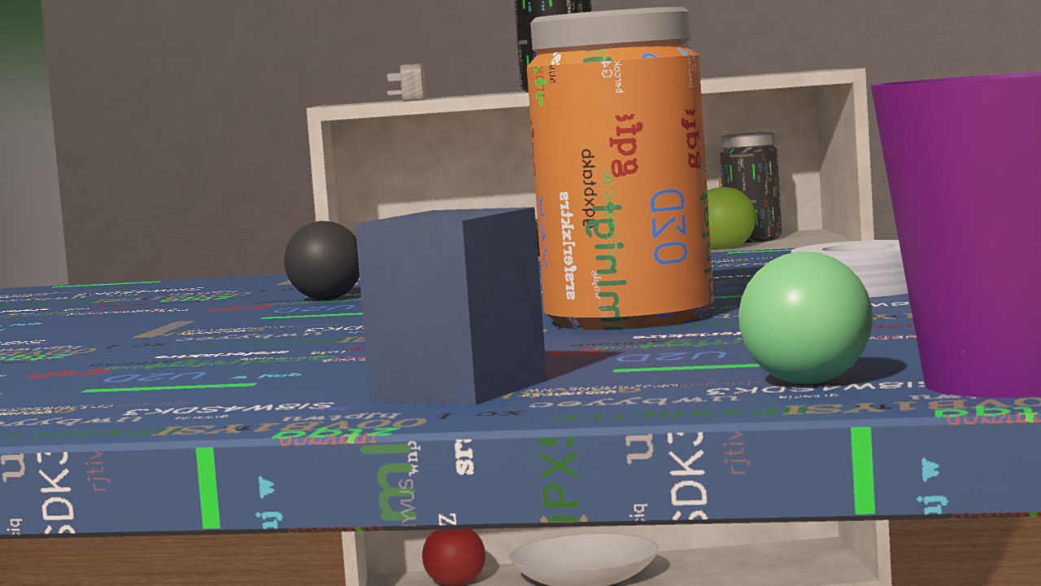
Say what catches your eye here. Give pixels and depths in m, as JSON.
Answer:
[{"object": "ball", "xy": [805, 317], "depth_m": 0.611}]

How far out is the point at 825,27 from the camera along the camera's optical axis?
3939 millimetres

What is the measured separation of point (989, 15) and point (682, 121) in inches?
120.00

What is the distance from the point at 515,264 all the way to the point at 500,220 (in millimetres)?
17

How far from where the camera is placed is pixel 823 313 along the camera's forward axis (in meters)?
0.611

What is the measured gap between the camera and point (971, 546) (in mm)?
3141

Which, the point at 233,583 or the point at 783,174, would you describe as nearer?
the point at 783,174

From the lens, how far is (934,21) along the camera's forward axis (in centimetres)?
377.1

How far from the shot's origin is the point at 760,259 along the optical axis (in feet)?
3.398

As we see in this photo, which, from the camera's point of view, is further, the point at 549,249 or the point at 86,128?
the point at 86,128

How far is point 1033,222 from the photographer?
1.869 feet

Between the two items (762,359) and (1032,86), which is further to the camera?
(762,359)

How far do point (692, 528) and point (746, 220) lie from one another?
43.5cm

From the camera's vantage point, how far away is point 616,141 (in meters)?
0.783

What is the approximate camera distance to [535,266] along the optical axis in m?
0.672

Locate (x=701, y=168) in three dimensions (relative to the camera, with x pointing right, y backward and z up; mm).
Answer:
(75, -805, 51)

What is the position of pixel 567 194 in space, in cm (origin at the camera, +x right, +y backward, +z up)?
(1.9, -79.3, 4.0)

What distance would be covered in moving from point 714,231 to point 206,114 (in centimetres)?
330.2
